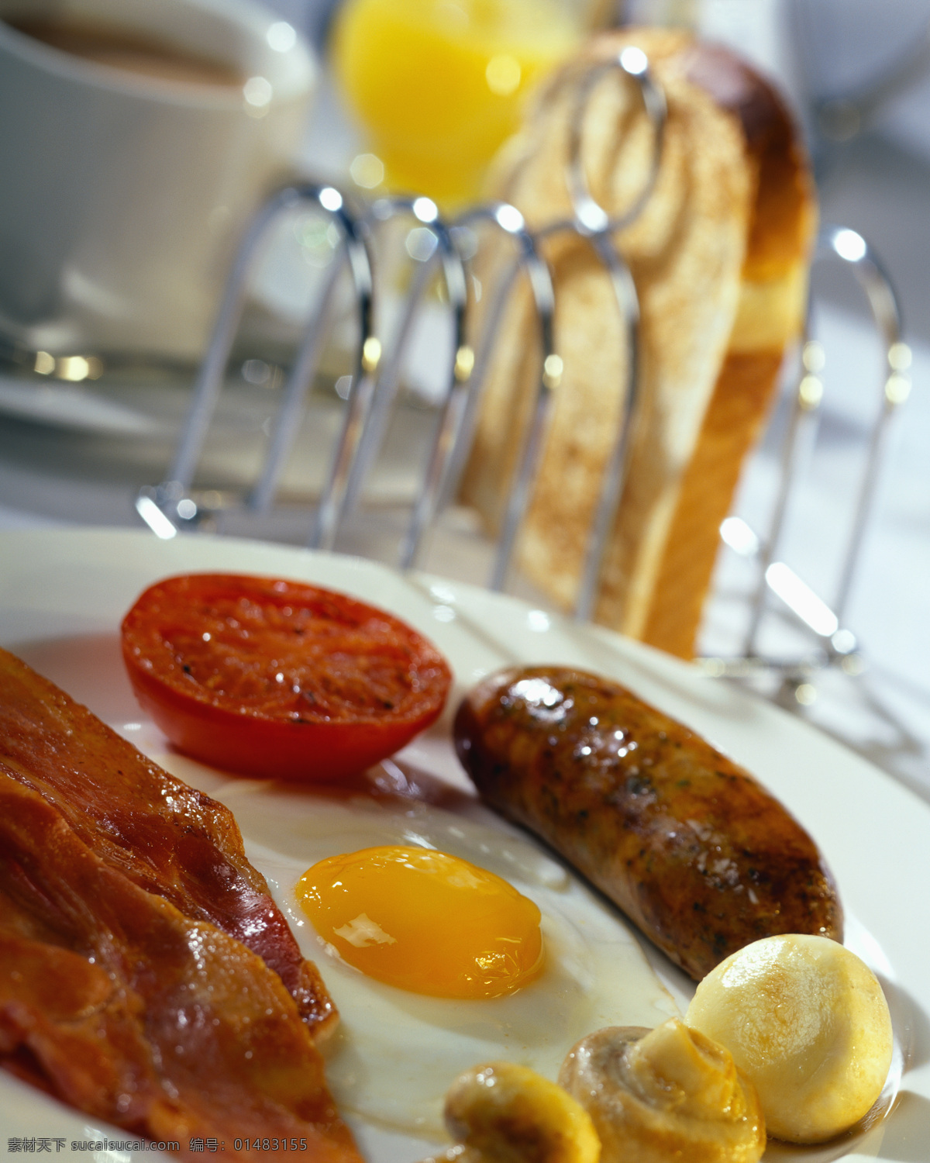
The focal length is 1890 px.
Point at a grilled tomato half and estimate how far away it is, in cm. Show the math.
Position in the image: (278, 676)
Opposite edges: (122, 646), (443, 704)
Size in pixels = √((443 − 122)² + (704 − 646)²) = 326 px
Physical size ≈ 5.7 cm
Depth = focal length × physical size / size in pixels = 1890 × 5.7 / 326 = 33.0 cm
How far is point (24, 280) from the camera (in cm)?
47.7
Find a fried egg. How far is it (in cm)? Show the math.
Position in the image: (432, 941)
Opposite edges: (167, 760), (655, 1025)
Size in pixels = √((655 − 167)² + (1025 − 760)²) = 555 px
Physical size ≈ 8.8 cm
Depth = focal length × physical size / size in pixels = 1890 × 8.8 / 555 = 30.0 cm
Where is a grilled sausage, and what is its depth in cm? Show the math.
Position in the image: (646, 813)
Opposite edges: (472, 691), (838, 939)
Size in pixels = √((838 − 472)² + (939 − 691)²) = 442 px
Physical size ≈ 7.5 cm
Depth = focal length × physical size / size in pixels = 1890 × 7.5 / 442 = 32.1 cm
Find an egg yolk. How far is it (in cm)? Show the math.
Position in the image: (425, 921)
Opposite edges: (299, 884), (541, 956)
Size in pixels = √((541 − 299)² + (956 − 884)²) = 252 px
Physical size ≈ 4.0 cm
Depth = focal length × physical size / size in pixels = 1890 × 4.0 / 252 = 30.0 cm
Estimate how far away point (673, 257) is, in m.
0.49
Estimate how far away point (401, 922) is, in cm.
29.5
